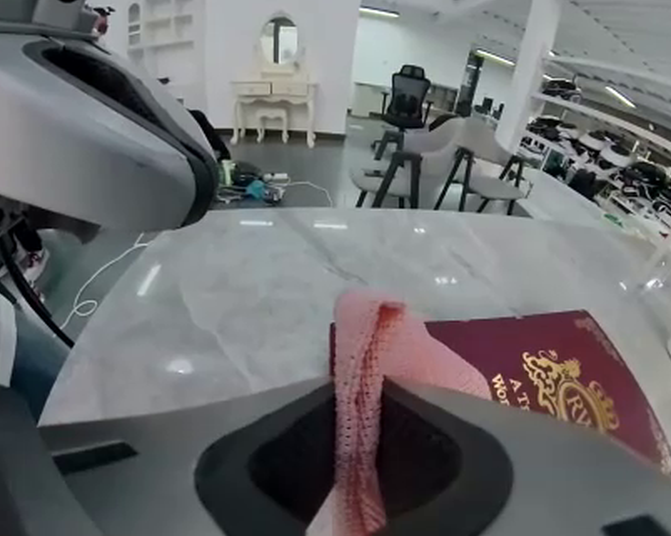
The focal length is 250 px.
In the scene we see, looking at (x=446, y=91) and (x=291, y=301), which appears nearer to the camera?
(x=291, y=301)

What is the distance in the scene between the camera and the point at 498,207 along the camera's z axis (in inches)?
81.48

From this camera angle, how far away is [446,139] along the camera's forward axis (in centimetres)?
105.5

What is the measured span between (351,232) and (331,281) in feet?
0.281

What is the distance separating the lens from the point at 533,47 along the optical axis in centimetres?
156.7

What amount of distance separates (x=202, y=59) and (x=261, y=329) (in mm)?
3775

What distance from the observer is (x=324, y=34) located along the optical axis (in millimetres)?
2309

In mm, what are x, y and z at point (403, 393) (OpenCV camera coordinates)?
(23, 45, 84)

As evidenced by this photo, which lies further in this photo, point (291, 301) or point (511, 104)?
point (511, 104)

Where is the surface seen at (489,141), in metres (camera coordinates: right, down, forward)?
(1.004, -0.833, 1.350)

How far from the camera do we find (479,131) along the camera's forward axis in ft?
4.294

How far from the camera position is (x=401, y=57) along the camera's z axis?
134.80 inches

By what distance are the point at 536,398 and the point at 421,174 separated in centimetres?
108.4

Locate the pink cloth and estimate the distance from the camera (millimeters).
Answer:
(369,371), 90 millimeters

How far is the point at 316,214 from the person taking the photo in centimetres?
32.3

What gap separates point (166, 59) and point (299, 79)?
1.836 metres

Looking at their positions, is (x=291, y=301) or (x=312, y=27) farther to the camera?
(x=312, y=27)

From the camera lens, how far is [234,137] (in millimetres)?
2785
